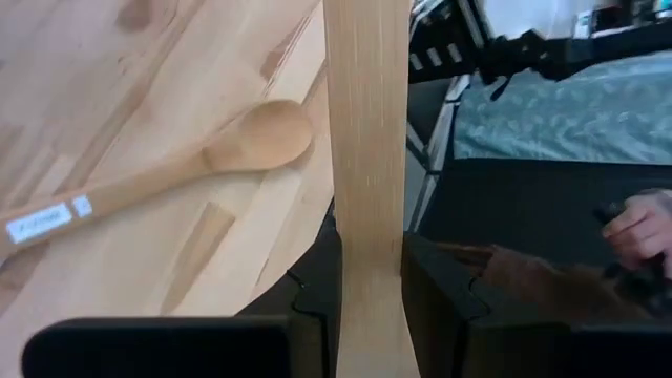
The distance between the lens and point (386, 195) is 3.8 inches.
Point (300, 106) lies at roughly 13.9 inches from the camera.
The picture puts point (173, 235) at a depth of 10.6 inches.
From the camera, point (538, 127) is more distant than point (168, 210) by 67.1 inches.
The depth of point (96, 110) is 8.9 inches.
